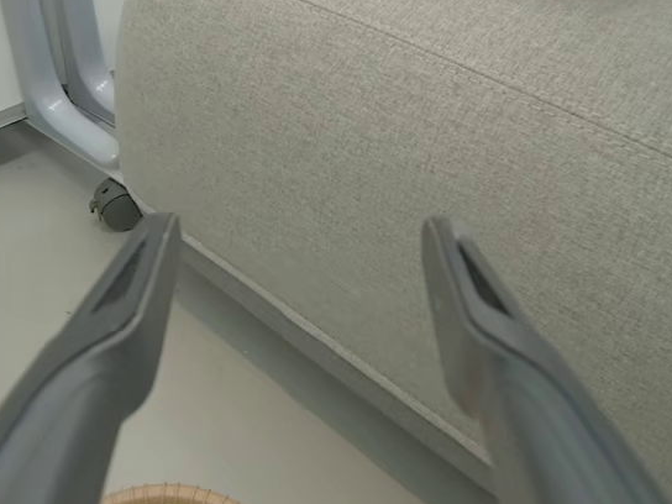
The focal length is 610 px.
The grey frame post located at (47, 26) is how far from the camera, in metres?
0.640 metres.
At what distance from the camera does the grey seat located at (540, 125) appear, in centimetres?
29.3 centimetres.
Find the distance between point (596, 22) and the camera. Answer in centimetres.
31.4 centimetres.
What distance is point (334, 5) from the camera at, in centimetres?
34.2 centimetres.
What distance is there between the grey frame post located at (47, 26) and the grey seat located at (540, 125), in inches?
22.9 inches.
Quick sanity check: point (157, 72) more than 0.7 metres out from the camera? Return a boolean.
False
